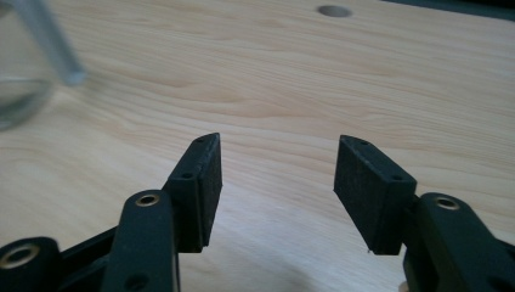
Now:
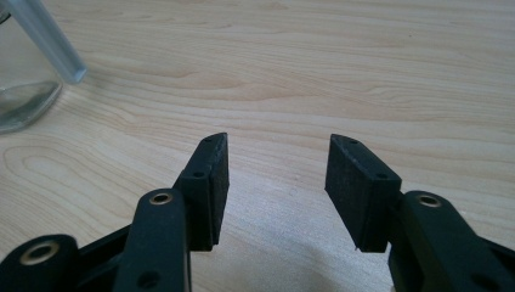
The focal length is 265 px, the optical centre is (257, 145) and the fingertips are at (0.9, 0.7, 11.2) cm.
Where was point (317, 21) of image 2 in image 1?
[314, 43]
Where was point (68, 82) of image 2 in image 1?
[64, 83]
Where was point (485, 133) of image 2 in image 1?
[467, 165]
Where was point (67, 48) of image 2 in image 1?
[65, 46]
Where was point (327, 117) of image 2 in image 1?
[325, 139]
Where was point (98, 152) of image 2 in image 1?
[95, 160]
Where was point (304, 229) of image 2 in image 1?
[306, 249]
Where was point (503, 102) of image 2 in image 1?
[481, 137]
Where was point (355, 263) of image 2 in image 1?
[356, 285]
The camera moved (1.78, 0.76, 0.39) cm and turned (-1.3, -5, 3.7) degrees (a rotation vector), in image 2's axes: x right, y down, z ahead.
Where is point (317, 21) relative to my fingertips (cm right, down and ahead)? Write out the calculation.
In image 1: (314, 43)
Lens distortion: small
With the camera's turn undone = (314, 43) rotated by (1.3, 5, -3.7) degrees = (332, 29)
Shift in x = 332 − 317 = 15 px
Pixels from centre = 332 − 257 = 75 px
Depth = (focal length × move right − pixels from centre × move ahead) / shift = (265 × 1.78 − 75 × 0.39) / 15 = (471.7 − 29.25) / 15 = 442.45 / 15 = 29.5 cm
Right of the camera ≈ 6.8 cm
Down from the camera ≈ -13.9 cm
From the fingertips = (right, down, depth) − fingertips = (6.8, -13.9, 29.5) − (0.9, 0.7, 11.2) = (5.9, -14.6, 18.3) cm
Between the fingers? no
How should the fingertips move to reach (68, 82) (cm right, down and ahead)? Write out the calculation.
In image 1: (64, 83)
Lens distortion: small
With the camera's turn undone = (64, 83) rotated by (1.3, 5, -3.7) degrees = (93, 92)
Shift in x = 93 − 68 = 25 px
Pixels from centre = 93 − 257 = -164 px
Depth = (focal length × move right − pixels from centre × move ahead) / shift = (265 × 1.78 − (-164) × 0.39) / 25 = (471.7 − (-63.96)) / 25 = 535.66 / 25 = 21.4 cm
Right of the camera ≈ -15.4 cm
Down from the camera ≈ -5.2 cm
From the fingertips = (right, down, depth) − fingertips = (-15.4, -5.2, 21.4) − (0.9, 0.7, 11.2) = (-16.3, -5.9, 10.2) cm
Between the fingers? no
